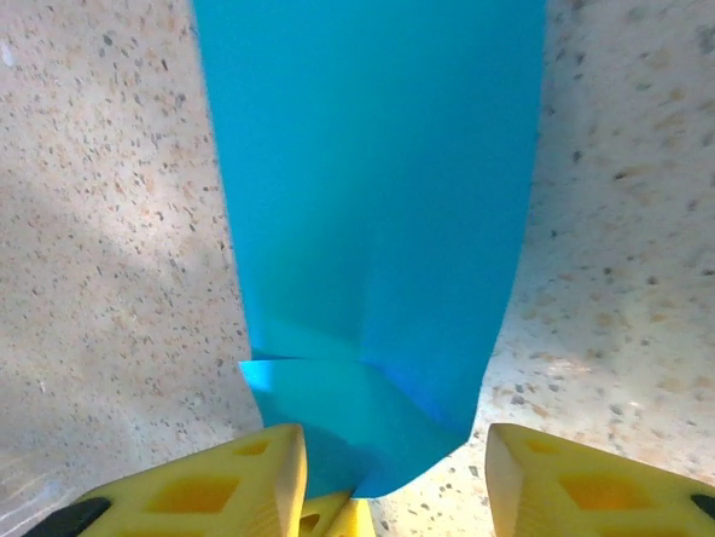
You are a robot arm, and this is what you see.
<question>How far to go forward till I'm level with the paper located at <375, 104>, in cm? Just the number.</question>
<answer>5.3</answer>
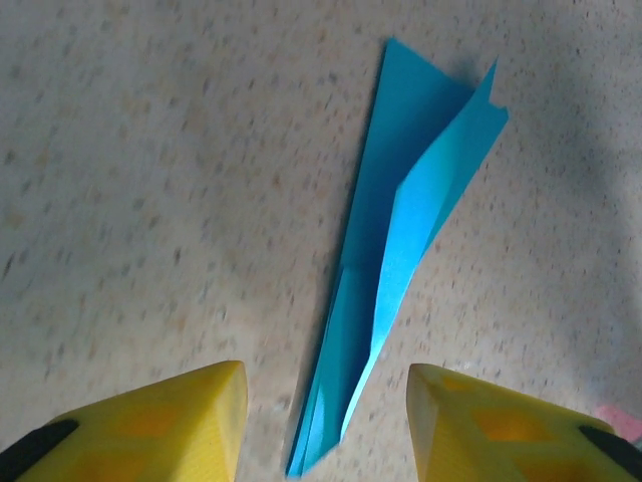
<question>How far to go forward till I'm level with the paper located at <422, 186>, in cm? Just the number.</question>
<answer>9.0</answer>
